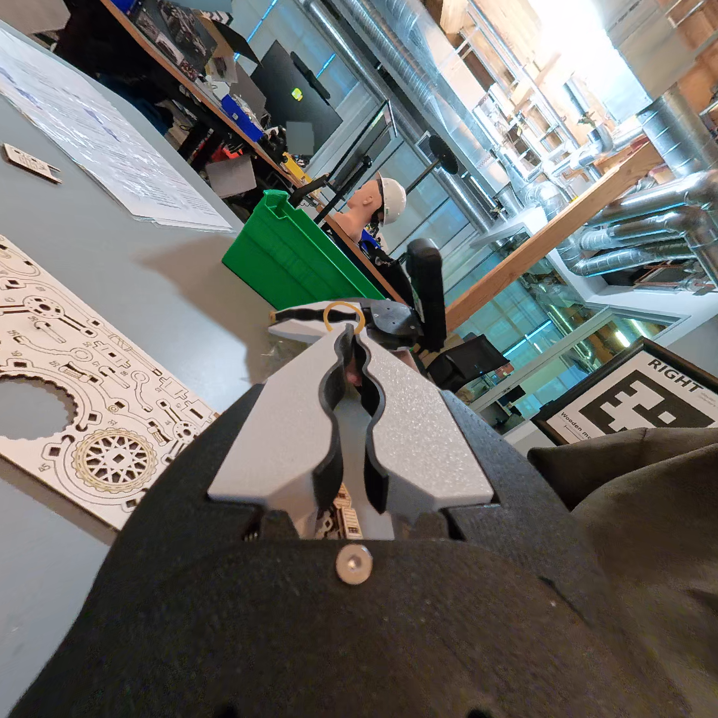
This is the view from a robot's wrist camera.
Does the gap between the lens and the wooden parts sheet located at (x=77, y=388) exceed 85 mm? Yes or no?
Yes
Can you tell how far the spot at pixel (x=466, y=350) is from the camera? Reply in plain English.
2487 mm from the camera.
the depth at the printed paper located at (x=109, y=143)? Reply in plain English.
I'd say 359 mm.
Of the framed black-and-white marker sign located at (x=641, y=400) and the green bin located at (x=287, y=268), is the latter farther from the camera? Yes or no?
No
Where along the depth axis is the grey table located at (x=116, y=252), counting from the camera? Reply in plain English.
The grey table located at (x=116, y=252) sits about 241 mm away.
